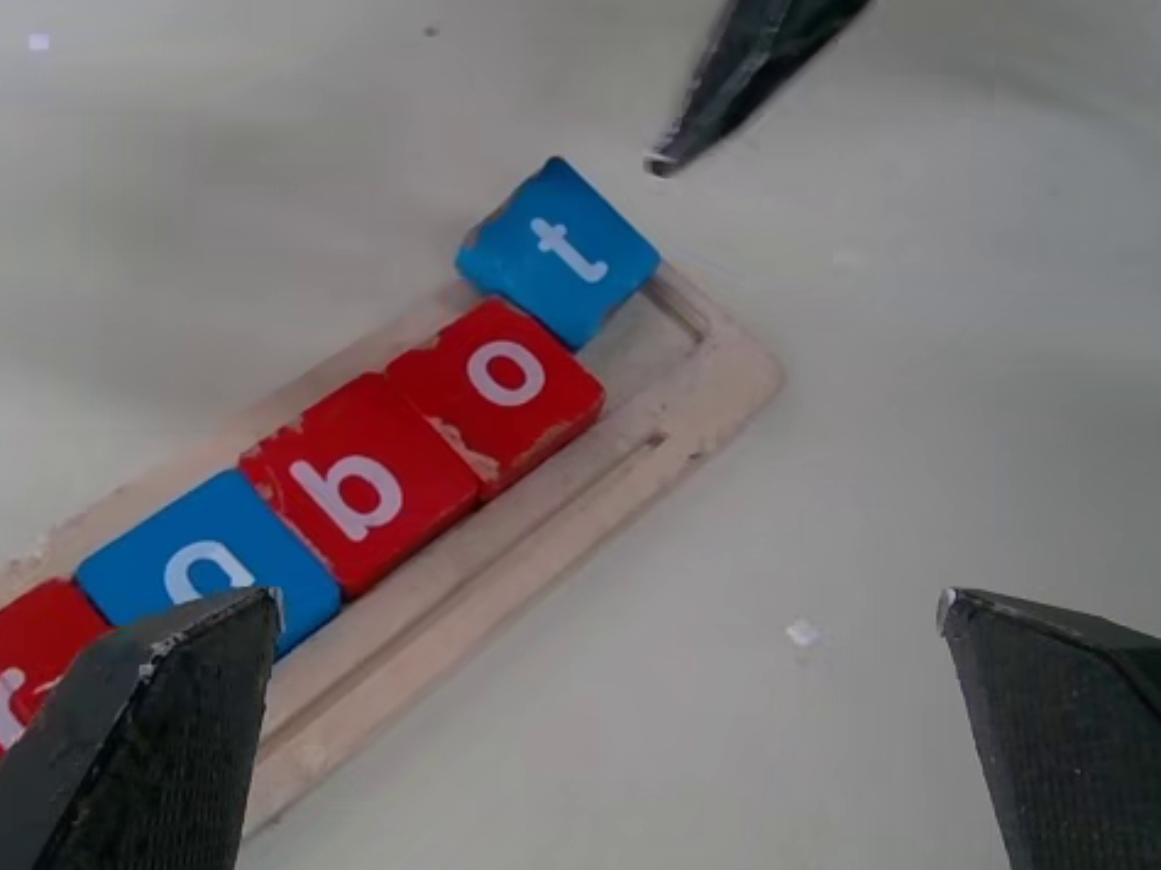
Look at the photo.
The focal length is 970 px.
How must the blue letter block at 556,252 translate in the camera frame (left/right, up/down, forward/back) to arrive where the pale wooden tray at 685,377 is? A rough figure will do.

Right: 3 cm, down: 2 cm and forward: 1 cm

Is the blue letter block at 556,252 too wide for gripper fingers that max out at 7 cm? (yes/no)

No

